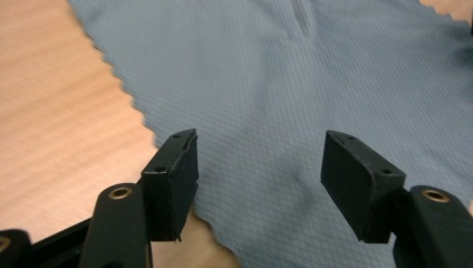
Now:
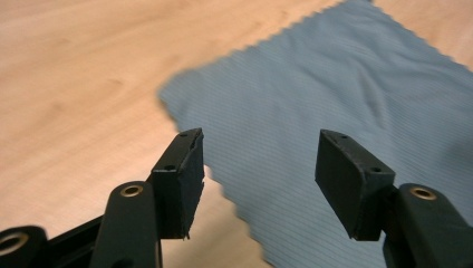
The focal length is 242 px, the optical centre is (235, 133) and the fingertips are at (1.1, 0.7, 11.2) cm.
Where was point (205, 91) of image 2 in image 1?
[122, 1]
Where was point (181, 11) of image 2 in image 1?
out of view
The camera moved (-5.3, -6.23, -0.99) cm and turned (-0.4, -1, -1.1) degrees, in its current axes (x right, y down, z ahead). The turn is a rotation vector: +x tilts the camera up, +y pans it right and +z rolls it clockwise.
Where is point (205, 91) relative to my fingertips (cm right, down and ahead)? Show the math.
Same point in image 1: (122, 1)
Lens distortion: small
With the camera's turn undone = (122, 1) rotated by (0.4, 1, 1.1) degrees = (129, -2)
Disparity in y = -2 − 91 = -93 px
Pixels from centre = -2 − 133 = -135 px
Depth = (focal length × move down − pixels from centre × move ahead) / disparity = (242 × (-6.23) − (-135) × (-0.99)) / (-93) = (-1507.66 − 133.65) / (-93) = -1641.31 / (-93) = 17.6 cm
Right of the camera = (x − centre x) × depth / focal length = (205 − 235) × 17.6 / 242 = -2.2 cm
Down from the camera = (y − centre y) × depth / focal length = (91 − 133) × 17.6 / 242 = -3.1 cm
Offset = (right, down, depth) − fingertips = (-2.2, -3.1, 17.6) − (1.1, 0.7, 11.2) = (-3.3, -3.8, 6.4) cm
Would closing now pinch that exact spot? no
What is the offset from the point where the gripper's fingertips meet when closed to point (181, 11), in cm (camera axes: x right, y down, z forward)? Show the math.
Same point in image 1: out of view, so can't triangulate
Estimated depth ≈ 22.5 cm
Right of the camera = (x − centre x) × depth / focal length = (181 − 235) × 22.5 / 242 = -5.0 cm
Down from the camera = (y − centre y) × depth / focal length = (11 − 133) × 22.5 / 242 = -11.3 cm
Offset = (right, down, depth) − fingertips = (-5.0, -11.3, 22.5) − (1.1, 0.7, 11.2) = (-6.1, -12.0, 11.3) cm
Would closing now pinch that exact spot? no
